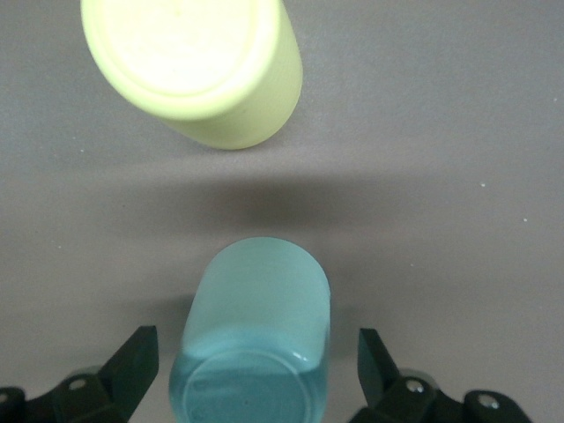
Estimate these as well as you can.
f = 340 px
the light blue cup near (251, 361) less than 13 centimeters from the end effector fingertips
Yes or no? Yes
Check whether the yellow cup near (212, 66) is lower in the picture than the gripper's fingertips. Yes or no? No
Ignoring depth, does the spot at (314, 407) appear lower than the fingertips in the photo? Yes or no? Yes
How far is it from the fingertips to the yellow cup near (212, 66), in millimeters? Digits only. 122
